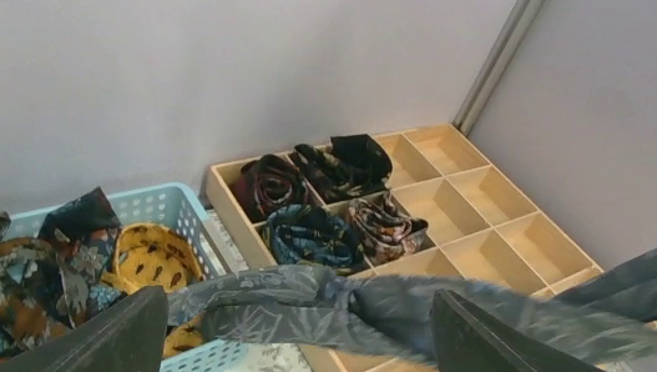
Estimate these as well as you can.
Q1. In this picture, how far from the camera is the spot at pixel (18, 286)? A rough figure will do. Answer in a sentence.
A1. Seen from the camera, the spot at pixel (18, 286) lies at a depth of 19 inches.

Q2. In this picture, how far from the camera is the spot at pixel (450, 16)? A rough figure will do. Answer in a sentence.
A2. Seen from the camera, the spot at pixel (450, 16) lies at a depth of 30 inches.

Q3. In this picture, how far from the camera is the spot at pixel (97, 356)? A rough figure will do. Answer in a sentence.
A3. Seen from the camera, the spot at pixel (97, 356) lies at a depth of 4 inches.

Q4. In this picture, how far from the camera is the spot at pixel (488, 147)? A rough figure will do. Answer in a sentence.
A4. Seen from the camera, the spot at pixel (488, 147) lies at a depth of 36 inches.

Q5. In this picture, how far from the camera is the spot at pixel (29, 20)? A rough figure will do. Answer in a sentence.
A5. Seen from the camera, the spot at pixel (29, 20) lies at a depth of 18 inches.

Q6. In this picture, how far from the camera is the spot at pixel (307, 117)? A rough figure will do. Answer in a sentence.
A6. Seen from the camera, the spot at pixel (307, 117) lies at a depth of 29 inches.

